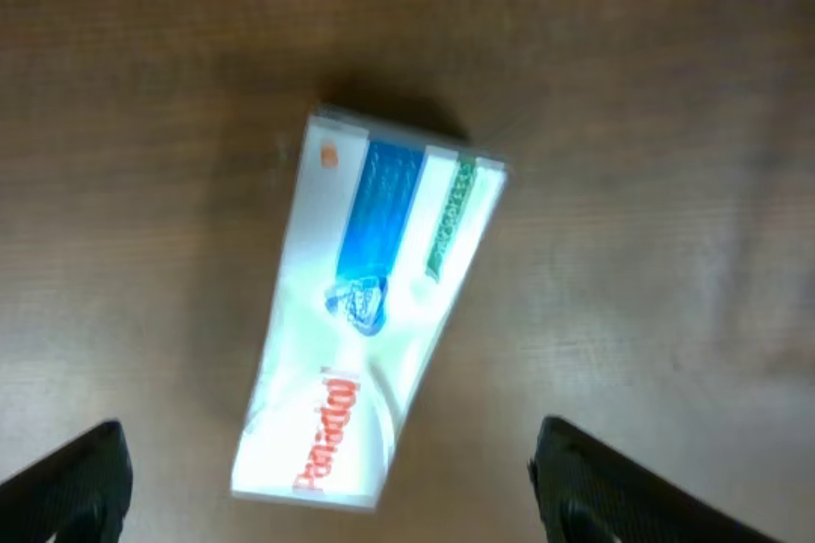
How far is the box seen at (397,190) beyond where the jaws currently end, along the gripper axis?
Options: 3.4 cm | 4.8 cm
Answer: 4.8 cm
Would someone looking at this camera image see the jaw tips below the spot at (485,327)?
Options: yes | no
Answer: yes
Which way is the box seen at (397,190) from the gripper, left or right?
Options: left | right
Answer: right
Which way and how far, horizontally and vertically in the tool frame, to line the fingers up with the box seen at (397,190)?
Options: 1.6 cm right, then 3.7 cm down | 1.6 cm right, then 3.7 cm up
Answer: 1.6 cm right, then 3.7 cm up
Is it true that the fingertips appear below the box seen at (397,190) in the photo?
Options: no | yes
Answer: yes
